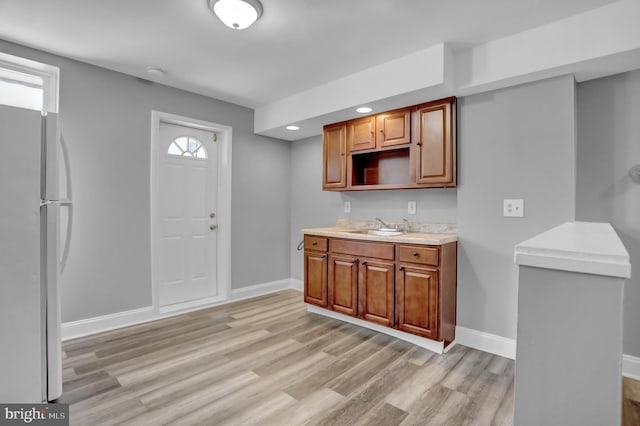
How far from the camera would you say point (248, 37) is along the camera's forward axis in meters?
2.50

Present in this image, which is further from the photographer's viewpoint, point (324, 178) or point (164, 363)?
point (324, 178)

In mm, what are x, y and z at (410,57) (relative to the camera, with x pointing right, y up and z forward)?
(769, 1322, 2740)

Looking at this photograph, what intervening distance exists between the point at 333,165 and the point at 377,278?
145 centimetres

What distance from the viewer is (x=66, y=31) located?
2404 millimetres

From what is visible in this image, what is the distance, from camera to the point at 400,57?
2795mm

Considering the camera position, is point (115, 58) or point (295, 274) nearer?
point (115, 58)

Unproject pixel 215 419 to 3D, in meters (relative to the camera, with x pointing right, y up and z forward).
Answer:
(-0.58, -1.15, 1.79)

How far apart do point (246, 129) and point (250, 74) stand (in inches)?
43.8

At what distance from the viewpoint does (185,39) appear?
2.53m

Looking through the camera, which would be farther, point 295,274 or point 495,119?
point 295,274

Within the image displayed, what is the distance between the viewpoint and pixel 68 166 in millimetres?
1930

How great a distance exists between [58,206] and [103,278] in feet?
4.88

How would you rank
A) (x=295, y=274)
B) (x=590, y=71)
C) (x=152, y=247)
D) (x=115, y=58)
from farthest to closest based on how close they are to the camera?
(x=295, y=274) > (x=152, y=247) > (x=115, y=58) > (x=590, y=71)

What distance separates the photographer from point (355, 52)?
8.93ft

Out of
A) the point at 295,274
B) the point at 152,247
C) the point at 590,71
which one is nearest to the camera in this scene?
the point at 590,71

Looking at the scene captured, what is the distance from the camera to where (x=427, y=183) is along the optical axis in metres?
2.96

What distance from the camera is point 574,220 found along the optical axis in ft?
7.57

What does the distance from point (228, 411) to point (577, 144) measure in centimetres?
307

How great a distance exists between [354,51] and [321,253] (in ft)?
6.45

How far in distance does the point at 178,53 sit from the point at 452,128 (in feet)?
8.04

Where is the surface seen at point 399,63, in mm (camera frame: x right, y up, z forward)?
(693, 1302, 2809)

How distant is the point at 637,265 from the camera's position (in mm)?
2262
